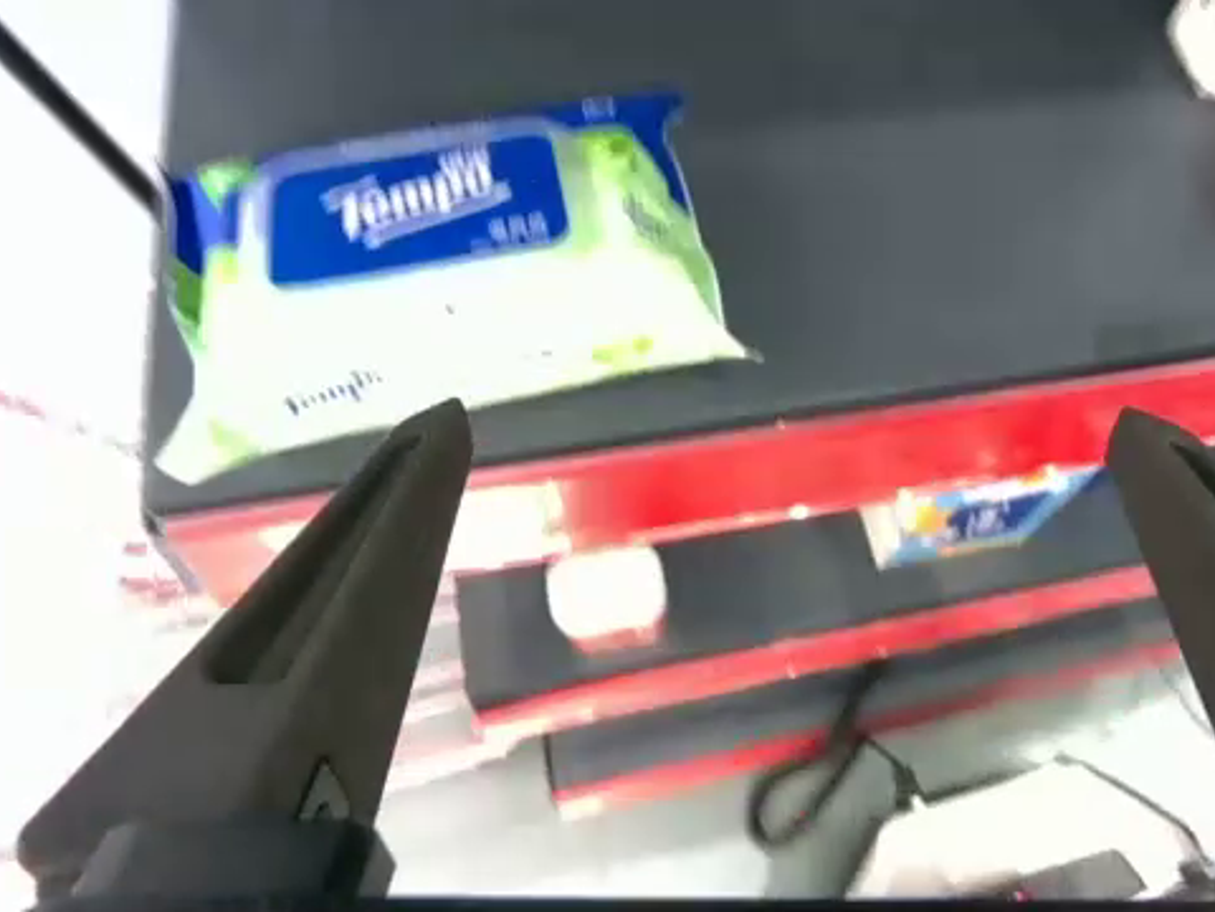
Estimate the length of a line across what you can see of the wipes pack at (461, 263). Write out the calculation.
True size ≈ 18.4 cm
Opposite edges: (179, 328), (689, 211)
Size in the image = sqrt((689 - 179)^2 + (328 - 211)^2) = 523 px
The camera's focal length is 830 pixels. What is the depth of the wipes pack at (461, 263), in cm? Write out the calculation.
Depth = focal length * true size / size in the image = 830 * 18.4 / 523 = 29.2 cm
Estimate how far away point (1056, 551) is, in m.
0.751
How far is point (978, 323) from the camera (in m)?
0.336
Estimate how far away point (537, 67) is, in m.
0.388
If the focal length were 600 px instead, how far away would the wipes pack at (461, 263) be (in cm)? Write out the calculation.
Depth = focal length * true size / size in the image = 600 * 18.4 / 523 = 21.1 cm
